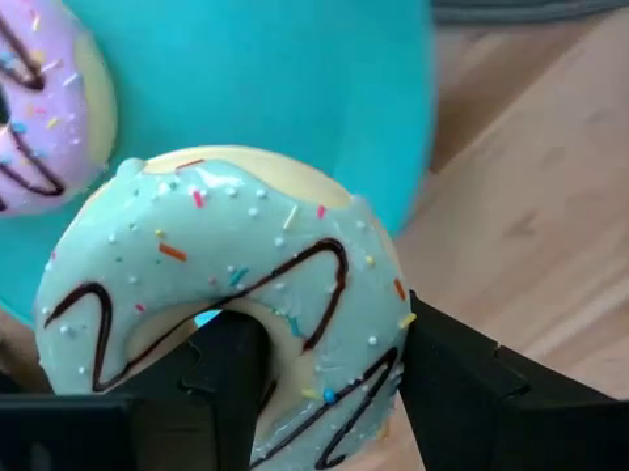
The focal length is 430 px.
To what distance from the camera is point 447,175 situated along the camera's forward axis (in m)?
0.166

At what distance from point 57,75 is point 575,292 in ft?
0.679

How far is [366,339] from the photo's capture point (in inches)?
3.23

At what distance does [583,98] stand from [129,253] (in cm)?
15.8

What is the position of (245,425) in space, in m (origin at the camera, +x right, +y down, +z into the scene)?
(-0.013, 0.035, 0.077)

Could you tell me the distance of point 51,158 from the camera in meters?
0.137

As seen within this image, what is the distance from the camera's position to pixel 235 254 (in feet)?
0.251

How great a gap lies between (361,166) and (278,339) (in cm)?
8.1

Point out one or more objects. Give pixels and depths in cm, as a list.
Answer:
- teal plate (265,79): 14.8 cm
- mint-green donut (222,283): 7.8 cm

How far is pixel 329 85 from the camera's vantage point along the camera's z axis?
5.70 inches

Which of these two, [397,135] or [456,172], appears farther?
[456,172]

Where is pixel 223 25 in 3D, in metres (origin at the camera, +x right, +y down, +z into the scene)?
(-0.031, -0.072, 0.144)

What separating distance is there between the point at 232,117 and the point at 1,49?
7.3 cm

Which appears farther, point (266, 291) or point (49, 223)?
point (49, 223)

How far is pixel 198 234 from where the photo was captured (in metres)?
0.075

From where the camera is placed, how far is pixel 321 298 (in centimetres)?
8.0

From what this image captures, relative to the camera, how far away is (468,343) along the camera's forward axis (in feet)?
0.250

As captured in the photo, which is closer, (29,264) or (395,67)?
(395,67)
